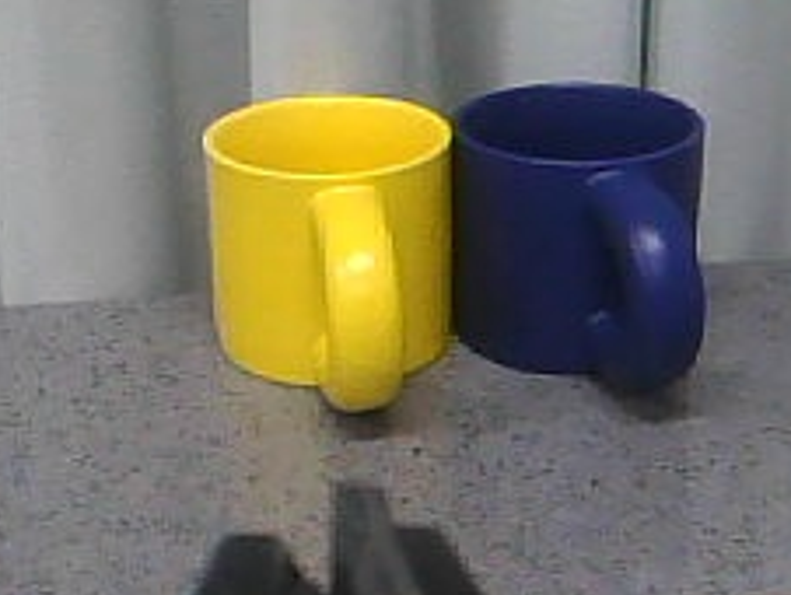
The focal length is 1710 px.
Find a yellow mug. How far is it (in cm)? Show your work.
Position in the image: (330, 183)
Edges: (211, 253), (446, 253)
Apparent span = 446 − 211 = 235 px
True span ≈ 8.3 cm
Depth = focal length × true span ÷ apparent span = 1710 × 8.3 ÷ 235 = 60.4 cm
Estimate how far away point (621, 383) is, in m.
0.58
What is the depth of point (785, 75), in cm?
66.9
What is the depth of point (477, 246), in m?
0.60
